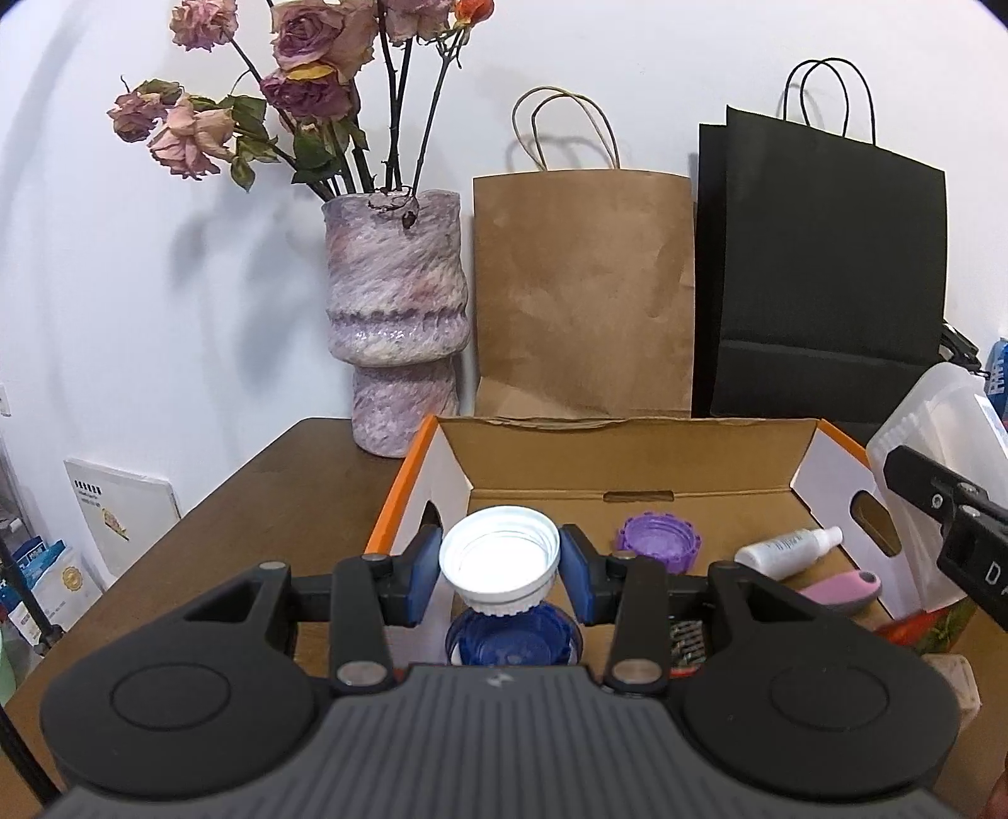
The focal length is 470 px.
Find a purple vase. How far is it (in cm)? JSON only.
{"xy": [397, 283], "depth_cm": 36.5}
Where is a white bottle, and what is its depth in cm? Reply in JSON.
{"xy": [785, 555], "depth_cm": 24.8}
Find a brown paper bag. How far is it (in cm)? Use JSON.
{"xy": [583, 257], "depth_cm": 39.6}
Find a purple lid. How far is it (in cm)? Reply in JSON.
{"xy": [659, 535], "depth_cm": 28.6}
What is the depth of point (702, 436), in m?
0.346
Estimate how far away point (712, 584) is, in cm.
9.1
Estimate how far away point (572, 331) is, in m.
0.414
